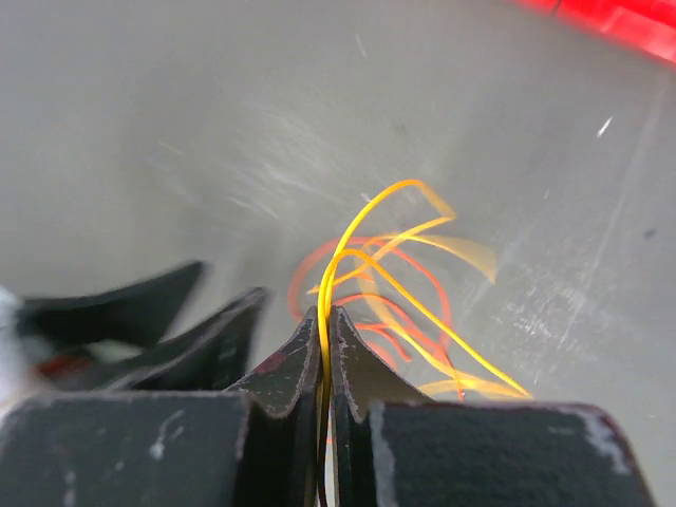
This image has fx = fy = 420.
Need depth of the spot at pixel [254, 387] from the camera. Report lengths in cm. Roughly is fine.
8 cm, roughly.

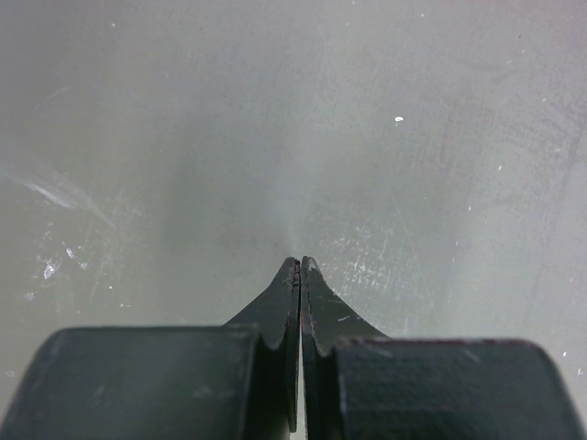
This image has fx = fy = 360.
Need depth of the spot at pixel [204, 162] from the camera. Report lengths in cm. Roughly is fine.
15 cm, roughly.

